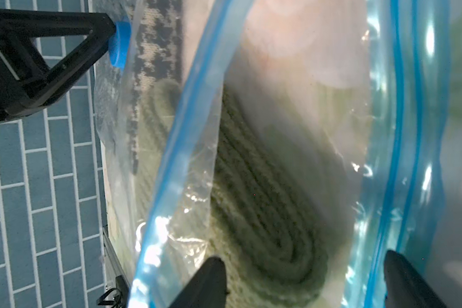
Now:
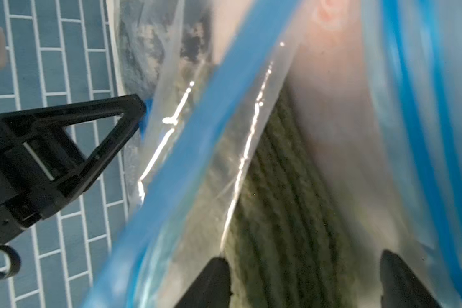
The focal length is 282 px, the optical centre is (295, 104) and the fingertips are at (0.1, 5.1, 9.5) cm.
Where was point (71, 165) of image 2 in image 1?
[37, 71]
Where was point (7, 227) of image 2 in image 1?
out of view
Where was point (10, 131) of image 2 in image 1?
out of view
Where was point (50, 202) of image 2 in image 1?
[16, 101]
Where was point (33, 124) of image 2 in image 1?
out of view
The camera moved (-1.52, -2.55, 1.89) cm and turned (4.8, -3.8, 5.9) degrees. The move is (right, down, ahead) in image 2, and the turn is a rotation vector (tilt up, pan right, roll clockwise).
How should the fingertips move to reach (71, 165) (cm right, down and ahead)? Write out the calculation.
In image 1: (37, 71)
Lens distortion: small, but non-square pixels can throw off triangulation
Depth by eye ≈ 19.4 cm
Right of the camera ≈ -15.5 cm
Down from the camera ≈ 3.9 cm
From the fingertips = (right, down, depth) − fingertips = (-15.5, 3.9, 19.4) − (0.1, 5.1, 9.5) = (-15.6, -1.2, 9.9) cm
Would closing now pinch that exact spot? no
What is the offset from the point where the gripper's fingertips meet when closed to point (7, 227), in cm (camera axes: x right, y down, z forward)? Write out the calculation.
In image 1: out of view, so can't triangulate
Depth by eye ≈ 16.5 cm
Right of the camera ≈ -16.9 cm
Down from the camera ≈ 6.7 cm
From the fingertips = (right, down, depth) − fingertips = (-16.9, 6.7, 16.5) − (0.1, 5.1, 9.5) = (-17.0, 1.6, 7.0) cm
Would closing now pinch that exact spot? no
